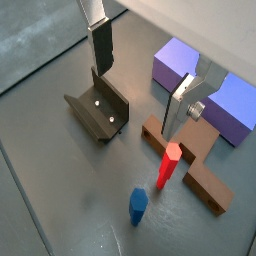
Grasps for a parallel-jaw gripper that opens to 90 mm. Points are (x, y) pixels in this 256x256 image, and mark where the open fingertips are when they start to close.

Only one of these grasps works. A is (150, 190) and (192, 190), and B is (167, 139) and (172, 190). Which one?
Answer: B

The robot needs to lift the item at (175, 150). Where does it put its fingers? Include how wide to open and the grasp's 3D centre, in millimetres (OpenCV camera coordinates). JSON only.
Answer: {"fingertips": [[156, 154], [181, 173]], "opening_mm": 43, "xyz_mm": [67, 41, 238]}

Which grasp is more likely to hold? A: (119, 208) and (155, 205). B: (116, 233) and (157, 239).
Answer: A

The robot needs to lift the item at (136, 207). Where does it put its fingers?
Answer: [[122, 200], [152, 213]]

